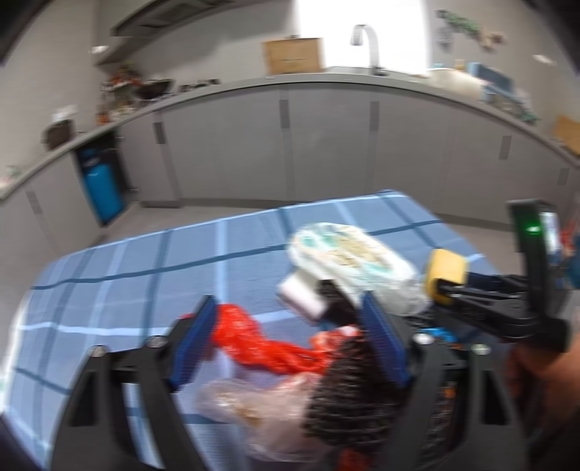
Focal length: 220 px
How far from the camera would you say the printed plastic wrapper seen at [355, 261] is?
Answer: around 18.7 cm
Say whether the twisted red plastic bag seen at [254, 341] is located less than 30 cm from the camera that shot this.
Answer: yes
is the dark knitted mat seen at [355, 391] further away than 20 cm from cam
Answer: no
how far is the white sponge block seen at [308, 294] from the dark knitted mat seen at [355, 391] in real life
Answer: around 11.7 cm
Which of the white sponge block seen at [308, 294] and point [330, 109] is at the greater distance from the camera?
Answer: point [330, 109]
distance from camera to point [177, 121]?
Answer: around 107.7 cm
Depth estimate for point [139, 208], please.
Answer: around 154.8 cm
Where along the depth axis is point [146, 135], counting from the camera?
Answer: around 115.3 cm
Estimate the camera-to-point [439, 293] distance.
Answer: around 20.1 cm
